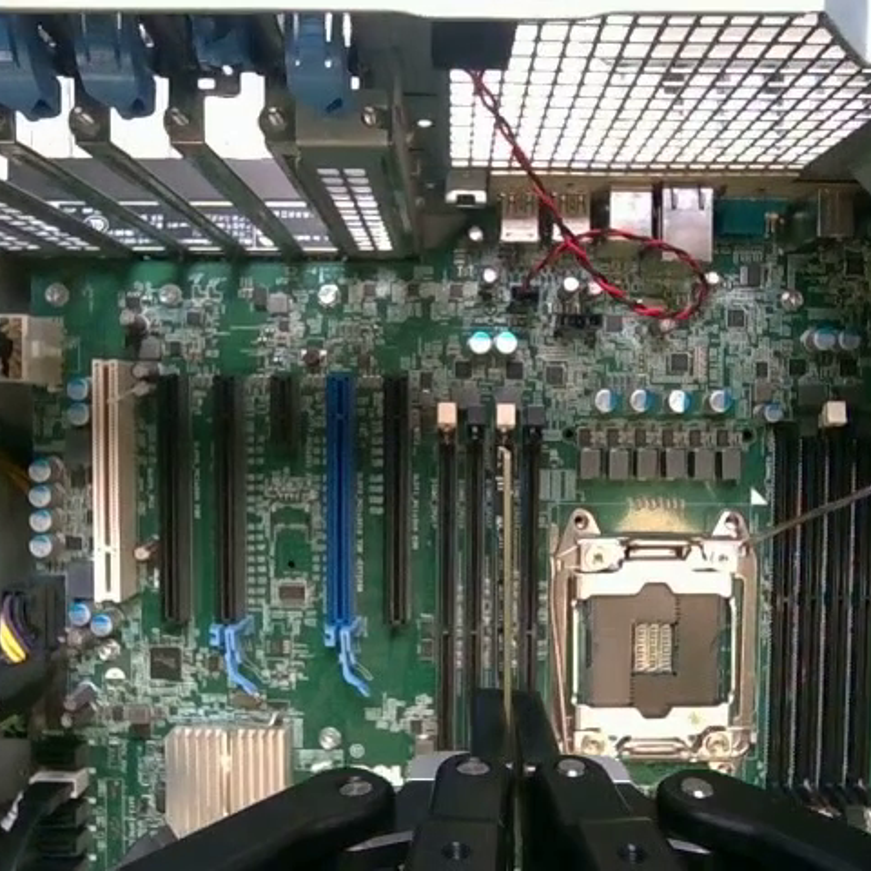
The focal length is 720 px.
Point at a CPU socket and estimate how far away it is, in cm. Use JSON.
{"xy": [655, 637], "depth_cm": 26.7}
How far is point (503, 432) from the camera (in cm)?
25.6
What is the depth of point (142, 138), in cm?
15.9
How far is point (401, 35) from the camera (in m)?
0.146
